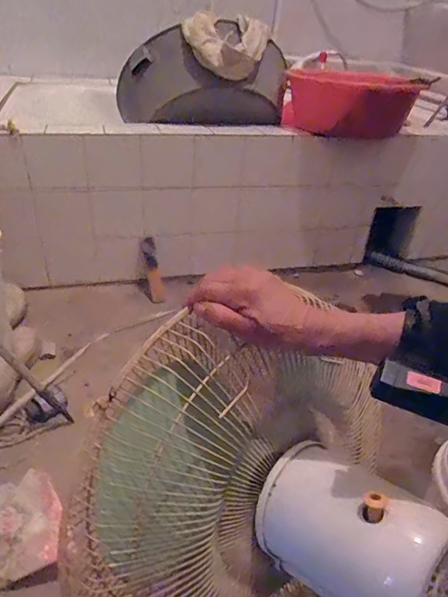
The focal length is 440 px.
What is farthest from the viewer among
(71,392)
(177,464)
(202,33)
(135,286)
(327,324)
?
(135,286)

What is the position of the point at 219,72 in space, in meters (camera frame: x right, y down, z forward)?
(-0.014, -0.625, 1.240)

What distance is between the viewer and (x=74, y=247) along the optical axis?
132.8 centimetres

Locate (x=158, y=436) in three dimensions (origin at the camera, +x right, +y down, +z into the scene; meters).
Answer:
(-0.060, 0.128, 0.399)

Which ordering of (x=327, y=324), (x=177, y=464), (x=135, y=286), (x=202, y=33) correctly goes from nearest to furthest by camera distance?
(x=327, y=324)
(x=177, y=464)
(x=202, y=33)
(x=135, y=286)

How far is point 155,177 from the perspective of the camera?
1276 millimetres

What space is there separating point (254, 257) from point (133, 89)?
2.152ft

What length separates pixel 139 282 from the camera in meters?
1.405

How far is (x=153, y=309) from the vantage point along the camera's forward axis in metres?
1.306

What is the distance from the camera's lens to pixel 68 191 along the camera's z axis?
1.244 m

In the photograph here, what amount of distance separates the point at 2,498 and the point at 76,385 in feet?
1.132

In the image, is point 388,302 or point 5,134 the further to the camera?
point 388,302

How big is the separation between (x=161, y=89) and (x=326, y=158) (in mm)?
547

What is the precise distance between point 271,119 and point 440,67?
48.85 inches

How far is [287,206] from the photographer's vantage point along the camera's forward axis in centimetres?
147.2

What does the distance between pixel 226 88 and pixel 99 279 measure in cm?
68.1

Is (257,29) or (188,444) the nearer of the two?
(188,444)

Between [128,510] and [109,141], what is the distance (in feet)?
3.326

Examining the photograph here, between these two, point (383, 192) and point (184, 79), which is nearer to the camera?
point (184, 79)

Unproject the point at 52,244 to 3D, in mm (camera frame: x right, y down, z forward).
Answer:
(-509, -158, 1304)

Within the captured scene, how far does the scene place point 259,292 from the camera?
371mm

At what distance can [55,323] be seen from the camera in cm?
121.1

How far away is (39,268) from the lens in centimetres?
131.1
